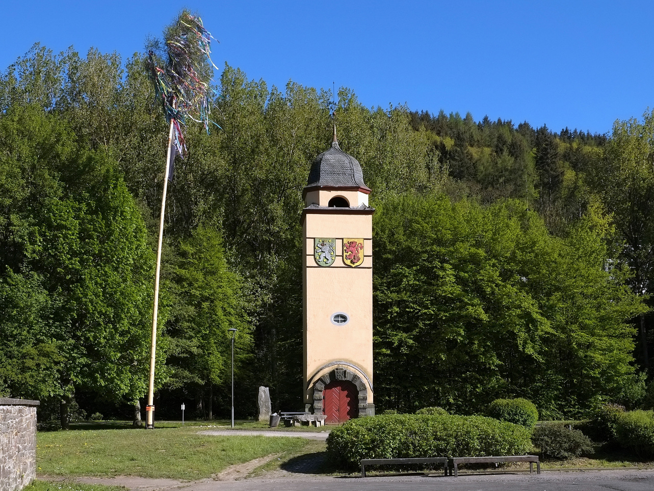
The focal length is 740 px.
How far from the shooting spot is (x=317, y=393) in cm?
3062

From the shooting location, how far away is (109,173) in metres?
33.0

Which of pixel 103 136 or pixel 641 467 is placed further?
pixel 103 136

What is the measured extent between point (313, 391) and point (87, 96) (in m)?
21.4

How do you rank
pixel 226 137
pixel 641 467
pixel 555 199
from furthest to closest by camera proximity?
pixel 555 199 > pixel 226 137 > pixel 641 467

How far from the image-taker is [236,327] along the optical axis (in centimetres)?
3836

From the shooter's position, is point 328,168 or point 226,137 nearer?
point 328,168

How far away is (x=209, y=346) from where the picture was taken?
124ft

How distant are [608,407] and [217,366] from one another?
21502mm

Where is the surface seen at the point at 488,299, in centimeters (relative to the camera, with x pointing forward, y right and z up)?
(3584, 780, -262)

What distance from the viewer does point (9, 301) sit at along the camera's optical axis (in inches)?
1165

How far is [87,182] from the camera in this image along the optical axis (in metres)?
33.9

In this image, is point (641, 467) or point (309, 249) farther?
point (309, 249)

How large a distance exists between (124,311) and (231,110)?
15.7 metres

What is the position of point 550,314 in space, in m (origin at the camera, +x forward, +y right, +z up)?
(35.55, 10.71, -3.28)

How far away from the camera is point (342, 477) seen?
17.3m

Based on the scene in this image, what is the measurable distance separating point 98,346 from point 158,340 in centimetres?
245

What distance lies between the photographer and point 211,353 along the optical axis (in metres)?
37.9

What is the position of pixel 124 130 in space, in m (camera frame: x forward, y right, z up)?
(40.26, -10.96, 6.22)

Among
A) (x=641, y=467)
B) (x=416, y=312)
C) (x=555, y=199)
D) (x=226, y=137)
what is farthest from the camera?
(x=555, y=199)

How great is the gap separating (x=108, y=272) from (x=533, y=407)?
1834 cm

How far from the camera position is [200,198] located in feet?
136

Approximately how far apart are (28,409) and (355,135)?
103 ft
